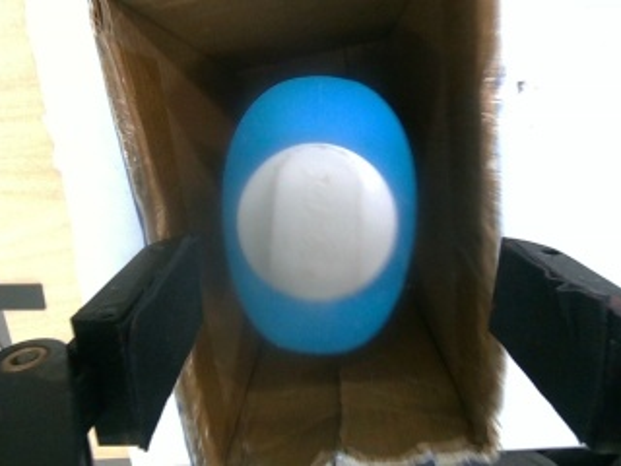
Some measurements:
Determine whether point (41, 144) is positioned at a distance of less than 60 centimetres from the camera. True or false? true
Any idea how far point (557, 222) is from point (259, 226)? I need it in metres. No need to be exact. 0.24 metres
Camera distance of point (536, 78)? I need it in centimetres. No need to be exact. 26 centimetres
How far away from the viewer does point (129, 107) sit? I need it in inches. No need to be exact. 4 inches
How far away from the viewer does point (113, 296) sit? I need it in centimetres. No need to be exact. 7 centimetres
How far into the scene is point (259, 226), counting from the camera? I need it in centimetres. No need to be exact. 11 centimetres
